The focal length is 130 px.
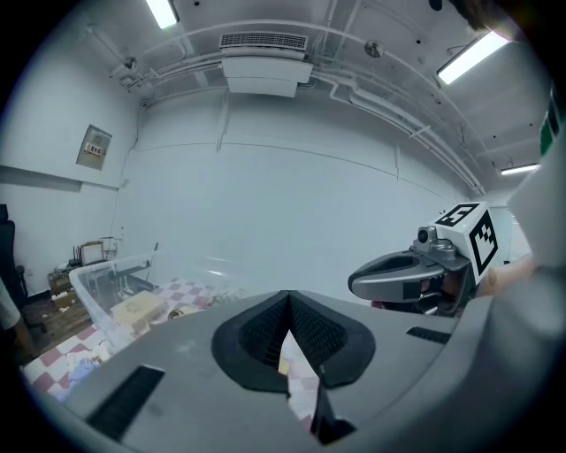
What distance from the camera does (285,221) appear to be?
1534 mm

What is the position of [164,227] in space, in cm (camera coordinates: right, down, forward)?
(-159.7, 2.8, 142.6)

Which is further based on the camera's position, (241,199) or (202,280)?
(241,199)

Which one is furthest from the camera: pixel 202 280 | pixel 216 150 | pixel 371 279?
pixel 216 150

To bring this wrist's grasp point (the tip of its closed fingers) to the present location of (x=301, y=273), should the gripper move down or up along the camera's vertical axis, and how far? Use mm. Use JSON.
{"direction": "down", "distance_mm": 533}

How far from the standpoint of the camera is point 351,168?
5.165 ft

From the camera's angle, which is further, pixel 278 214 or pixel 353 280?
pixel 278 214

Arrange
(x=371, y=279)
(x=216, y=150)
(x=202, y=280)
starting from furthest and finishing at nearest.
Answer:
(x=216, y=150) → (x=202, y=280) → (x=371, y=279)

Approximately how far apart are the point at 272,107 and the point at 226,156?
938 mm

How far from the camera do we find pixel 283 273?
1554 mm

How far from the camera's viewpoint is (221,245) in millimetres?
1495

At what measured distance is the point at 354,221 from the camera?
158.9 centimetres

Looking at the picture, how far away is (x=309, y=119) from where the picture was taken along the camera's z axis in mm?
1515

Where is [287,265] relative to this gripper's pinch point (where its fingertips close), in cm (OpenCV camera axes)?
(2.5, 42.5, 144.3)

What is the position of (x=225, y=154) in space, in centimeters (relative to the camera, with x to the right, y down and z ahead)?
(-74.1, -88.3, 145.8)

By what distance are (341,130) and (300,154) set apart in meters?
0.754

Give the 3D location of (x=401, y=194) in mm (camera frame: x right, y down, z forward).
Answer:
(1785, -483, 1633)

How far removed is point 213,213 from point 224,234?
285mm

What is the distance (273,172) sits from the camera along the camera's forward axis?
1.510 meters

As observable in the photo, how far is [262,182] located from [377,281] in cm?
153.7

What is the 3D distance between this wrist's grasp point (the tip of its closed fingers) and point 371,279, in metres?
0.088

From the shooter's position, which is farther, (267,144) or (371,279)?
(267,144)

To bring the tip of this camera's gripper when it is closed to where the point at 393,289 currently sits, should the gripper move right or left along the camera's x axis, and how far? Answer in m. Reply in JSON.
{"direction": "right", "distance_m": 0.102}

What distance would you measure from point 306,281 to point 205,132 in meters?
2.362

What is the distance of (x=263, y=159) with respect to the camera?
1.497 meters

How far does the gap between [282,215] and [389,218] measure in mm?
1520

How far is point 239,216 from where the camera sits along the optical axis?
58.89 inches
